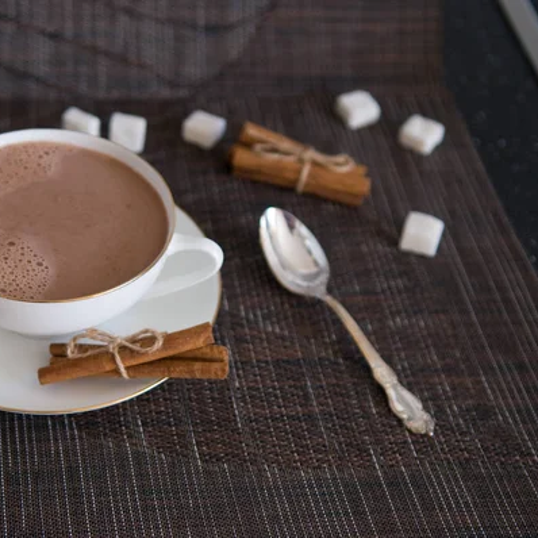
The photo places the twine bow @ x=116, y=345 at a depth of 49.2 centimeters.
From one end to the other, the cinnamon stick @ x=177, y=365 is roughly 7.3 centimeters.
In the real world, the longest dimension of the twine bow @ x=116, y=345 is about 3.9 centimeters.
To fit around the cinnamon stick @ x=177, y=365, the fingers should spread 0.9 centimeters.
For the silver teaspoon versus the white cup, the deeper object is the silver teaspoon.
